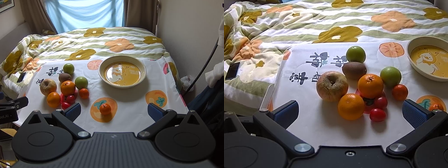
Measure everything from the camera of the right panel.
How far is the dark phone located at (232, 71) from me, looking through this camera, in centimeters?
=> 74.0 cm.
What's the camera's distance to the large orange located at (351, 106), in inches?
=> 12.7 in.
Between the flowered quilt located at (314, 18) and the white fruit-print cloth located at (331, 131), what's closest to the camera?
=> The white fruit-print cloth.
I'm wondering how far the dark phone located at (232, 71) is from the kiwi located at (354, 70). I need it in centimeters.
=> 75.3 cm.
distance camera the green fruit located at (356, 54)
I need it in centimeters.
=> 44.6 cm.
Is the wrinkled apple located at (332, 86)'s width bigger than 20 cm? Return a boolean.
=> False
